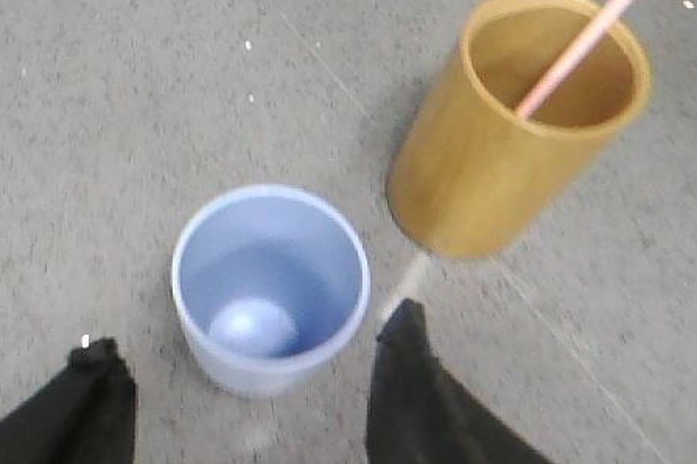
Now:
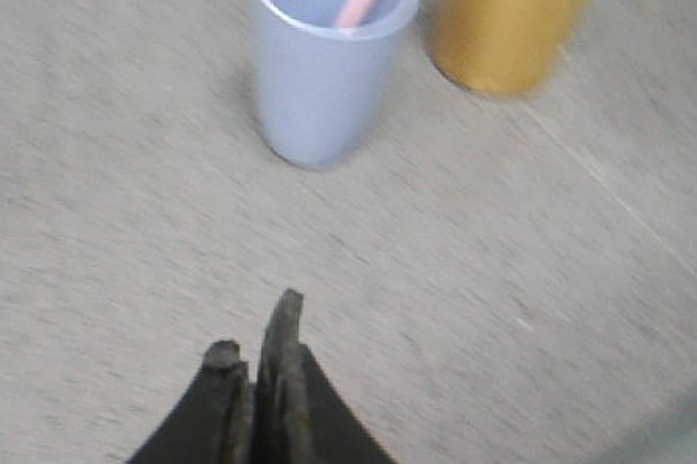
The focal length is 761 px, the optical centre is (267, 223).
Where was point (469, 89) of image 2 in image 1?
[431, 249]
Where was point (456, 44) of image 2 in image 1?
[415, 212]
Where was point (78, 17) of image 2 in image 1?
out of view
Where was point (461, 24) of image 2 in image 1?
[419, 197]
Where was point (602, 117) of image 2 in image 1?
[583, 270]
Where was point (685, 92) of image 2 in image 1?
[674, 218]
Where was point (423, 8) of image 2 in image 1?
[375, 127]
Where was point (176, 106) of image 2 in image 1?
[94, 325]
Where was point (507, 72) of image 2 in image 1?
[475, 242]
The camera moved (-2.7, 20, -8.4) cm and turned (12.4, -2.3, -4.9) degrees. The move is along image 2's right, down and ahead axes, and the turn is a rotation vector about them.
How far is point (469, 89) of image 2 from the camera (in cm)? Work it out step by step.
Match in image 1: (431, 249)
Lens distortion: small
Corrected for the turn = (431, 249) rotated by (-12.4, 2.3, 4.9) degrees = (459, 435)
Disparity in y = 435 - 89 = 346 px
Pixels from centre = 435 - 223 = 212 px
Depth = (focal length · move down - pixels from centre · move ahead) / disparity = (761 · 20 - 212 · (-8.4)) / 346 = (15220 - (-1780.8)) / 346 = 17000.8 / 346 = 49.1 cm
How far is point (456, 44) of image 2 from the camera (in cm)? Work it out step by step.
Match in image 1: (415, 212)
Lens distortion: small
Corrected for the turn = (415, 212) rotated by (-12.4, 2.3, 4.9) degrees = (444, 394)
Disparity in y = 394 - 44 = 350 px
Pixels from centre = 394 - 223 = 171 px
Depth = (focal length · move down - pixels from centre · move ahead) / disparity = (761 · 20 - 171 · (-8.4)) / 350 = (15220 - (-1436.4)) / 350 = 16656.4 / 350 = 47.6 cm
